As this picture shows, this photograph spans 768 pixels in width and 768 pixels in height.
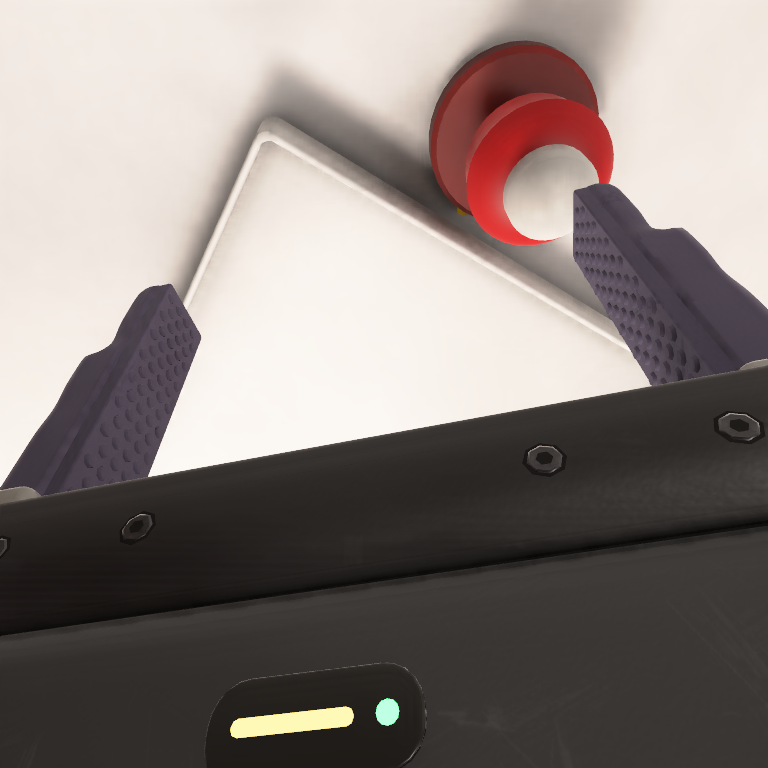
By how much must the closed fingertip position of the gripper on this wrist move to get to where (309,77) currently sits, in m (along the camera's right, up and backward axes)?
(-0.024, 0.080, -0.044)

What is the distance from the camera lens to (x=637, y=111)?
20.6 cm

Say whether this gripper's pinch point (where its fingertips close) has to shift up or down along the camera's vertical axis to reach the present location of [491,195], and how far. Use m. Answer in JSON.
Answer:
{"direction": "up", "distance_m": 0.028}

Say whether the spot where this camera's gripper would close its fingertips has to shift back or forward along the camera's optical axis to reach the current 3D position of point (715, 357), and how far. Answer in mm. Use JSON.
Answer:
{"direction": "back", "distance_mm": 66}

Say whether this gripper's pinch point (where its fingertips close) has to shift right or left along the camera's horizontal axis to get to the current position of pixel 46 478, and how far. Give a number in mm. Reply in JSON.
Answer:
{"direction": "left", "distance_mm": 58}

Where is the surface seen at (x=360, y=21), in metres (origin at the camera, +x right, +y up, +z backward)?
(-0.008, 0.125, -0.183)

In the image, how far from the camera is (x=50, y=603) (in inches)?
2.40

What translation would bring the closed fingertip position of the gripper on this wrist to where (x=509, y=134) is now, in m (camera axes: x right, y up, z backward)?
(0.042, 0.043, -0.011)

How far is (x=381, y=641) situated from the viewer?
48 millimetres

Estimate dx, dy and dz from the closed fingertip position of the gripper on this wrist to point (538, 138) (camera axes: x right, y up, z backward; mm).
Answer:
(50, 41, -10)

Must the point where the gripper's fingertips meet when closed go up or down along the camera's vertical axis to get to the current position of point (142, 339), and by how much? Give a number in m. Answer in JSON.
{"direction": "down", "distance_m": 0.021}

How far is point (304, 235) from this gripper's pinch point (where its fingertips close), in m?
0.093

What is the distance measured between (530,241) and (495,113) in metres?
0.043

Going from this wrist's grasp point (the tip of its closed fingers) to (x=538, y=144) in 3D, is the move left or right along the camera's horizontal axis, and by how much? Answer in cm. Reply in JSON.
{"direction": "right", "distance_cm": 5.0}

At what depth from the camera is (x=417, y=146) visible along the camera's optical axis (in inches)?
8.31

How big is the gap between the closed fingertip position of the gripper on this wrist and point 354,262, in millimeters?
94

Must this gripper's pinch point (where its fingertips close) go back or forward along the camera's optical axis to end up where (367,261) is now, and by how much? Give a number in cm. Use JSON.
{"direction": "forward", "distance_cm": 9.1}

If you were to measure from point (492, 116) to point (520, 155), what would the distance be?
23 millimetres

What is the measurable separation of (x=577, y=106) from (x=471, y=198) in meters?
0.040

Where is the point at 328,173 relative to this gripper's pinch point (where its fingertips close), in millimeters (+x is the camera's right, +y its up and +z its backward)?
(-17, 45, -46)
